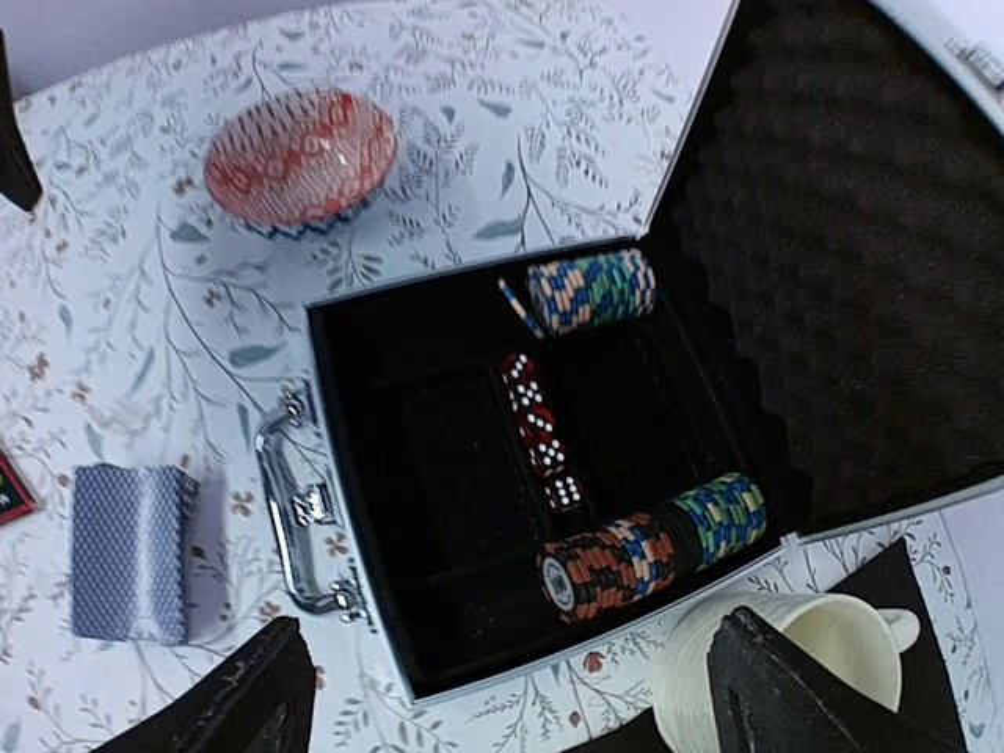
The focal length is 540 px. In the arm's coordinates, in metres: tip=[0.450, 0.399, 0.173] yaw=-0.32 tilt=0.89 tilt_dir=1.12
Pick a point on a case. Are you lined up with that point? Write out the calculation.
Case: at (653, 392)
Where the gripper would land if it went straight down: (459, 625)
Gap right in the picture: about 0.110 m
Gap up in the picture: about 0.123 m
Picture right, in the arm's axes = (cos(yaw), sin(yaw)) = (cos(-0.32), sin(-0.32)) = (0.949, -0.315)
Picture up, in the arm's axes = (-sin(yaw), cos(yaw)) = (0.315, 0.949)
Move = gap right * picture right + gap up * picture up = 0.110 * (0.949, -0.315) + 0.123 * (0.315, 0.949) = (0.143, 0.082) m
Target = tip + move = (0.450, 0.399) + (0.143, 0.082) = (0.593, 0.481) m
Distance to move = sqrt(0.143^2 + 0.082^2) = 0.165 m
Lined up (within 0.02 m)? 0.165 >= 0.02, so no
